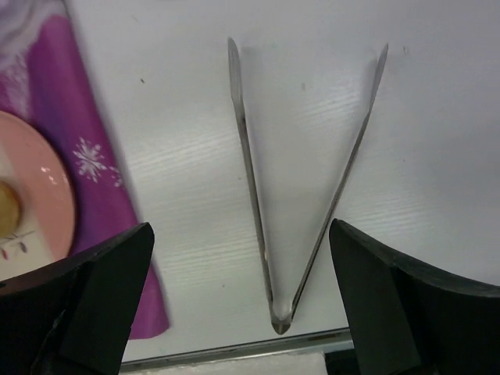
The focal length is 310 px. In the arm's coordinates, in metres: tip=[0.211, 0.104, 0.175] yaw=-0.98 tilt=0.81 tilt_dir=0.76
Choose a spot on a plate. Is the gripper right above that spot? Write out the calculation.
Plate: at (32, 167)
Spot straight below the gripper: (274, 198)
Offset right in the image: about -0.255 m
Offset up in the image: about 0.033 m
Image right, in the arm's axes = (cos(yaw), sin(yaw)) = (cos(-0.98), sin(-0.98)) = (0.557, -0.830)
Image up, in the arm's axes = (-sin(yaw), cos(yaw)) = (0.830, 0.557)
Move = offset right * image right + offset up * image up = -0.255 * (0.557, -0.830) + 0.033 * (0.830, 0.557) = (-0.115, 0.230) m
New position = tip + move = (0.211, 0.104) + (-0.115, 0.230) = (0.096, 0.334) m
Length of the move = sqrt((-0.115)^2 + 0.230^2) = 0.257 m
Lined up (within 0.02 m)? 0.257 >= 0.02, so no
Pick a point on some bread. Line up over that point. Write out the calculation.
Bread: at (9, 202)
Spot straight below the gripper: (274, 198)
Offset right in the image: about -0.270 m
Offset up in the image: about -0.003 m
Image right, in the arm's axes = (cos(yaw), sin(yaw)) = (cos(-0.98), sin(-0.98)) = (0.557, -0.830)
Image up, in the arm's axes = (-sin(yaw), cos(yaw)) = (0.830, 0.557)
Move = offset right * image right + offset up * image up = -0.270 * (0.557, -0.830) + (-0.003) * (0.830, 0.557) = (-0.153, 0.222) m
New position = tip + move = (0.211, 0.104) + (-0.153, 0.222) = (0.058, 0.326) m
Length of the move = sqrt((-0.153)^2 + 0.222^2) = 0.270 m
Lined up before moving (within 0.02 m)? 0.270 >= 0.02, so no
